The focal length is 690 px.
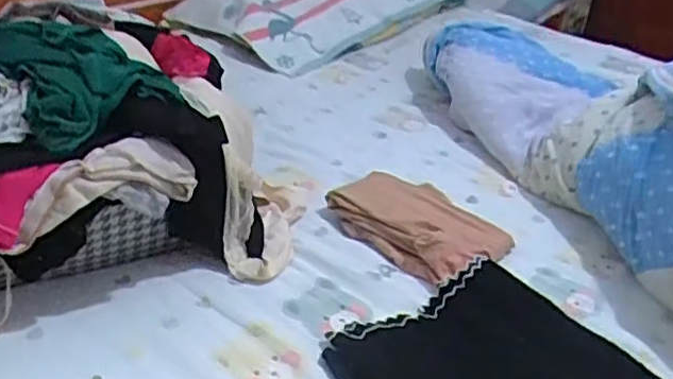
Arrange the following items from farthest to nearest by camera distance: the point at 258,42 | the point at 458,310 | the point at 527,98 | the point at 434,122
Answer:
the point at 258,42 > the point at 434,122 > the point at 527,98 > the point at 458,310

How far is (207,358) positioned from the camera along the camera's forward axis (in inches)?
29.72

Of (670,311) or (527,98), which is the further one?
(527,98)

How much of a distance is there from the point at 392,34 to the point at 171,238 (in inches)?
35.44

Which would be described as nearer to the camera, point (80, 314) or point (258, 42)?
point (80, 314)

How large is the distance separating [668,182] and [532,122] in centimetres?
37.0

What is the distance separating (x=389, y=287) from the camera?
899 millimetres

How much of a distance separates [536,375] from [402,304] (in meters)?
0.18

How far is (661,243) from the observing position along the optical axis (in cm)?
84.4

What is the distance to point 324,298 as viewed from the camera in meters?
0.89

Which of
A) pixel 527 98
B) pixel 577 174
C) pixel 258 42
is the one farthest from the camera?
pixel 258 42

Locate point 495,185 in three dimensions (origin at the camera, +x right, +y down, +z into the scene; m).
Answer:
(0.265, -0.007, 1.159)

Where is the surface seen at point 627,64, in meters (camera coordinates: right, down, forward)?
(0.672, -0.289, 1.614)

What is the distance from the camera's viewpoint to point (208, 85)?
971 mm

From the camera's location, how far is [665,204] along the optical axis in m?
0.85

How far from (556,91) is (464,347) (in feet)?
2.16

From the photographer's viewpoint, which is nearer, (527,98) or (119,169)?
(119,169)

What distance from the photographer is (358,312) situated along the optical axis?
860 mm

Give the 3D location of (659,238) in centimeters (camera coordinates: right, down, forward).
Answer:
(39.4, 6.0, 85.1)

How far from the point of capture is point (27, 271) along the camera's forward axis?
29.91 inches

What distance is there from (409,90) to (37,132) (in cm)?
90.5

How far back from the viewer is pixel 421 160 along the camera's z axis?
1.24 meters

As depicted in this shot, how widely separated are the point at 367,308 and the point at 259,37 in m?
0.85
